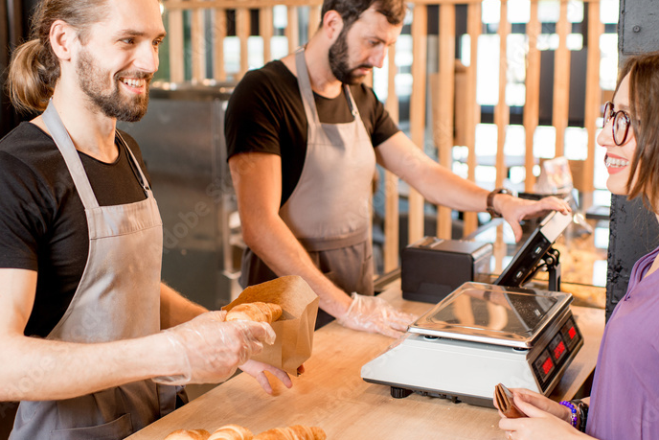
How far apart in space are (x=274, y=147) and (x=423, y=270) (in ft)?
1.97

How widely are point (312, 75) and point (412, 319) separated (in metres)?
0.91

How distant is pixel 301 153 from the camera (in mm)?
2573

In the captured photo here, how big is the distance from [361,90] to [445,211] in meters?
1.71

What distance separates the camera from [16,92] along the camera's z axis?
1.68 metres

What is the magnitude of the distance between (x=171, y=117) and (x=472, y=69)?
5.32 feet

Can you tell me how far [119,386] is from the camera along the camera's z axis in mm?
1646

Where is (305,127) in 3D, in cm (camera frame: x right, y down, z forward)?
(-8, -30, 257)

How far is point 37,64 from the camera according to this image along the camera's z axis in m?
1.64

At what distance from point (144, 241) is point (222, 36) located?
11.6 ft

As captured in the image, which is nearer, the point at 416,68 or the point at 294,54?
the point at 294,54

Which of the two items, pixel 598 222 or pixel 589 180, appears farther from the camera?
pixel 589 180

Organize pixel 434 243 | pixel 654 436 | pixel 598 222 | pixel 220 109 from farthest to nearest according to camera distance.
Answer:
pixel 220 109 → pixel 598 222 → pixel 434 243 → pixel 654 436

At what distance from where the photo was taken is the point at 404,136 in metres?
3.03

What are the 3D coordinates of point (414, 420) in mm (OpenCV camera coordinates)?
(174, 412, 1638)

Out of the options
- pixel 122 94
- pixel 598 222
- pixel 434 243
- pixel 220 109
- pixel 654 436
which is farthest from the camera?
pixel 220 109

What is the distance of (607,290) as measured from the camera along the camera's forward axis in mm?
1950

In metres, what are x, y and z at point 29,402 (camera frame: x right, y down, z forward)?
(-0.60, 0.36, 1.54)

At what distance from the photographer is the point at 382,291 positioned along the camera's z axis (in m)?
2.63

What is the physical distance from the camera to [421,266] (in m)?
2.45

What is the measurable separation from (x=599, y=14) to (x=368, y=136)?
178cm

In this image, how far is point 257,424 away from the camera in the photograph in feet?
5.21

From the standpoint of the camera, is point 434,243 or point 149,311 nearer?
point 149,311
